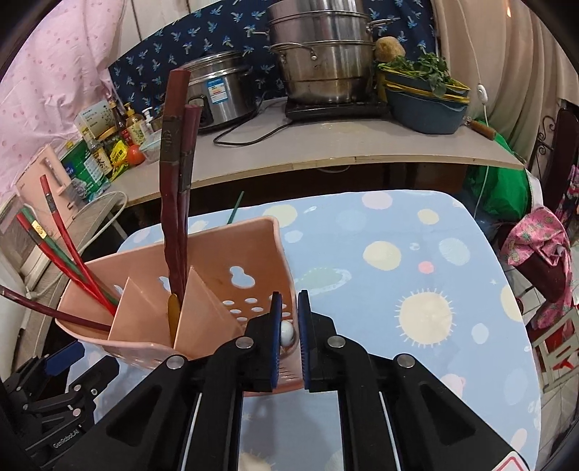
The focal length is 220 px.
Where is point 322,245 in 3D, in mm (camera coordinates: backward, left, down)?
(-284, -40, 2)

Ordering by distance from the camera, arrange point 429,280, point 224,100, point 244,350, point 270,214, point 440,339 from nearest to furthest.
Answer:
point 244,350
point 440,339
point 429,280
point 270,214
point 224,100

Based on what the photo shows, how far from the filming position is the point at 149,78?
660mm

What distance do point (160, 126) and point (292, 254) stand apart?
0.85 meters

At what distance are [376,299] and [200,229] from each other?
0.29m

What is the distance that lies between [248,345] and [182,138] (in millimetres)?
85

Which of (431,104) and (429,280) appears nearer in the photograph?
(429,280)

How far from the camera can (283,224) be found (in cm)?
32.5

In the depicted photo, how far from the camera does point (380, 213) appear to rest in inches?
12.05

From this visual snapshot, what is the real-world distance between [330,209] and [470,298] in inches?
9.12

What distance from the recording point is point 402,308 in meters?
0.21

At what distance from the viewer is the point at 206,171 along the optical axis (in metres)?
0.43

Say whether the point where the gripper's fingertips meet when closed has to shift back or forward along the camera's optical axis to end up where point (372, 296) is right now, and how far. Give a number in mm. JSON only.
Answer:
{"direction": "forward", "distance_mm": 94}

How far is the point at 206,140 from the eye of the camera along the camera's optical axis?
592 mm

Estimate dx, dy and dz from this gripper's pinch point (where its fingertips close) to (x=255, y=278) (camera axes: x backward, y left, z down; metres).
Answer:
(-0.011, 0.024, -0.014)

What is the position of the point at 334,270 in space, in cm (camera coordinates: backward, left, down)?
(-25.6, -5.0, 3.2)

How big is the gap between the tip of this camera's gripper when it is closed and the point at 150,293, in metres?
0.12

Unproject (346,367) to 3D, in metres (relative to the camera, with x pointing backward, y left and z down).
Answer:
(-0.063, -0.018, 0.040)

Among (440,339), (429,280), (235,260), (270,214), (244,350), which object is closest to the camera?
(244,350)

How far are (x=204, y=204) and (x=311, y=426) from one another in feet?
1.52

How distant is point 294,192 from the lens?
0.48m

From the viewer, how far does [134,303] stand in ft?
0.45

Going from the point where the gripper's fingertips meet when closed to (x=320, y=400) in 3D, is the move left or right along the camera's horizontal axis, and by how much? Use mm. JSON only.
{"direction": "right", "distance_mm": 25}

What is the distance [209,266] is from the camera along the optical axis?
0.13 meters

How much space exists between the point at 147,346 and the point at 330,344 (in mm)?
77

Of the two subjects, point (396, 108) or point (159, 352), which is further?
point (396, 108)
